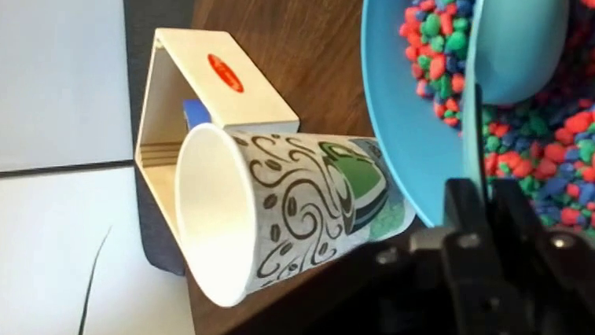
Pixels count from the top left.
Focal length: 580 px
What depth would a depth sensor at the camera report for the blue measuring spoon @ 520,31?
1. 1.57 m
2. 0.37 m
3. 0.18 m
4. 0.76 m
3
What depth would a depth sensor at the camera report for pixel 11,198?
1. 1.58 m
2. 2.87 m
1
What depth would a depth sensor at the camera report for pixel 28,322?
1. 3.39 m
2. 1.63 m
3. 7.05 m
2
What depth would a depth sensor at the camera report for pixel 160,4?
1. 1.51 m
2. 0.94 m
1
What depth would a depth sensor at the camera report for pixel 163,174?
1. 1.70 m
2. 3.05 m
3. 0.95 m
4. 0.53 m
4
What depth would a depth sensor at the camera report for pixel 95,141?
1. 0.58 m
2. 0.99 m
3. 1.69 m
3
the depth at pixel 64,156?
1. 0.61 m
2. 1.65 m
3. 1.00 m
2
Depth of pixel 23,61 from the viewer?
1. 0.75 m
2. 1.57 m
3. 0.36 m
2
